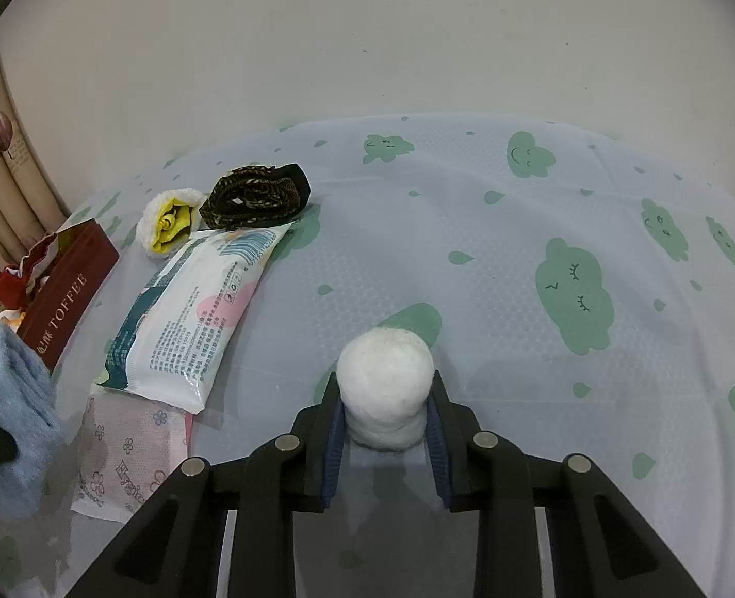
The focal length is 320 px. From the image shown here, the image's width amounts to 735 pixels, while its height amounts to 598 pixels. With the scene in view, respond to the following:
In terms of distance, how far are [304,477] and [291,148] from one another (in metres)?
0.315

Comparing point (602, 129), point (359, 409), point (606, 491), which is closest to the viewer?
point (606, 491)

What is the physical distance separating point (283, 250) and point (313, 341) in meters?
0.075

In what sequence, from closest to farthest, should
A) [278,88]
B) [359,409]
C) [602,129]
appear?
[359,409]
[602,129]
[278,88]

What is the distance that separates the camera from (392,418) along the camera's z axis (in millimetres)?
96

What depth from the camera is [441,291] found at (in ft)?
0.512

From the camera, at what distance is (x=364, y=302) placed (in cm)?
15.9

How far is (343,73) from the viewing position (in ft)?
0.909

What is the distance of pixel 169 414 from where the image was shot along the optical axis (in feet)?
0.399

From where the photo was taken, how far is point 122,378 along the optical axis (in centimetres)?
12.4

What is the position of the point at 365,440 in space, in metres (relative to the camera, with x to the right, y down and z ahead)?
(-0.001, 0.050, 0.106)

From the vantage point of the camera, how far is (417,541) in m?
0.087

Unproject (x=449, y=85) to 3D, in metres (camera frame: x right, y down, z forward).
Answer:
(0.080, -0.216, 0.262)

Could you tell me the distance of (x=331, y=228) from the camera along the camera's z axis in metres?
0.202

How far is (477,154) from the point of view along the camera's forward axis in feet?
0.778

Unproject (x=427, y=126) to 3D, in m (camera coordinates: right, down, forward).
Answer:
(0.057, -0.170, 0.278)

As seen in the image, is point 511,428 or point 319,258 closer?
point 511,428

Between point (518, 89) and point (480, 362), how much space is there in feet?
0.925

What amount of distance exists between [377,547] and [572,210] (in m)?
0.222

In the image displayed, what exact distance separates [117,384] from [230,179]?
0.459 ft

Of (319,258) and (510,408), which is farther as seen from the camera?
(319,258)

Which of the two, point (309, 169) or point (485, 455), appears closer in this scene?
point (485, 455)

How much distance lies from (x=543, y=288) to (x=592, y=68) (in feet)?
0.860
